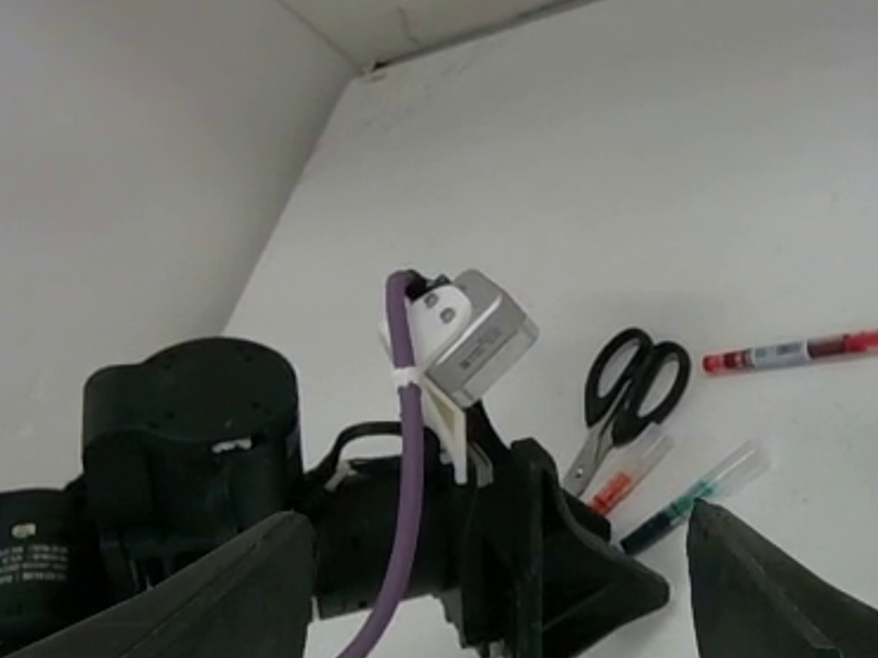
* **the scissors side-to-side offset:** Right 0.053 m.
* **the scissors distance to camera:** 0.501 m.
